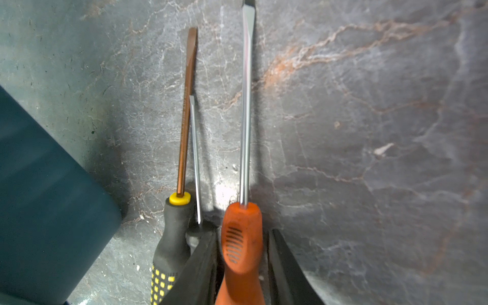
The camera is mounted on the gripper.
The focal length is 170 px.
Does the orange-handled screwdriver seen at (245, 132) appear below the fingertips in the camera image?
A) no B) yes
A)
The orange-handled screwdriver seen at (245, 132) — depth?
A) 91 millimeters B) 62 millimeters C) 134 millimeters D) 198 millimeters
A)
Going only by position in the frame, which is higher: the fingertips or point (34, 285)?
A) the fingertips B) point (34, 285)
A)
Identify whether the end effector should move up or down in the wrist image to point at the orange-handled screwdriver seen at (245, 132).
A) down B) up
B)
